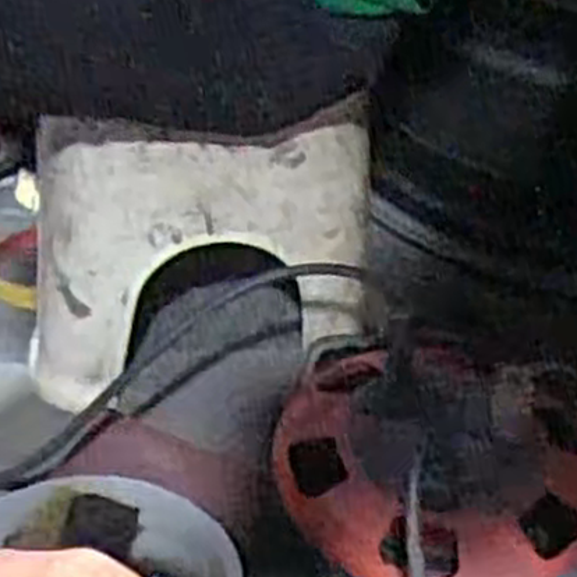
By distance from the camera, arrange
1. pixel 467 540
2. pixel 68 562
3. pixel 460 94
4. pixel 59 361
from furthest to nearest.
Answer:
pixel 460 94 → pixel 59 361 → pixel 467 540 → pixel 68 562

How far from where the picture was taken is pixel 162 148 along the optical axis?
689mm

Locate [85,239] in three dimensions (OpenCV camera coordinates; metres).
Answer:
(-0.130, -0.033, 0.731)

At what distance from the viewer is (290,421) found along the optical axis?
0.685 m

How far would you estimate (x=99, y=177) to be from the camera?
2.347ft

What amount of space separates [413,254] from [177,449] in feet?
1.116

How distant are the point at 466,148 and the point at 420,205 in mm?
73

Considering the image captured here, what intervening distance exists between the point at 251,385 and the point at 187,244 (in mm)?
139

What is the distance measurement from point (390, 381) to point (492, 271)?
27.9 centimetres

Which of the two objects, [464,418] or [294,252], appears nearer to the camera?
[464,418]

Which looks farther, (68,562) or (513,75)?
(513,75)

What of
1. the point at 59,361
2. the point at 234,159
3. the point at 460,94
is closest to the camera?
the point at 234,159

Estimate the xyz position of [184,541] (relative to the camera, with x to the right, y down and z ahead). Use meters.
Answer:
(-0.056, 0.138, 0.617)

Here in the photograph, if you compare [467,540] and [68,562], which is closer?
[68,562]

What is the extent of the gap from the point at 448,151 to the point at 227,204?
28.6 centimetres

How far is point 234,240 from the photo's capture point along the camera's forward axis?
29.04 inches

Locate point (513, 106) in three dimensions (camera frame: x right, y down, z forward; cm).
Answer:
(18.0, -14.6, 86.5)

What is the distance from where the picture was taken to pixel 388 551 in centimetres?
62.2

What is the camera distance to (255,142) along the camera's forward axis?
69.3cm

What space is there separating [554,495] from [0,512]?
1.054 feet

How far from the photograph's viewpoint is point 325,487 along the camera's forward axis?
25.37 inches

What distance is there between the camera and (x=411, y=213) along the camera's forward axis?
3.196ft

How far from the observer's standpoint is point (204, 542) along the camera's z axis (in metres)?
0.610
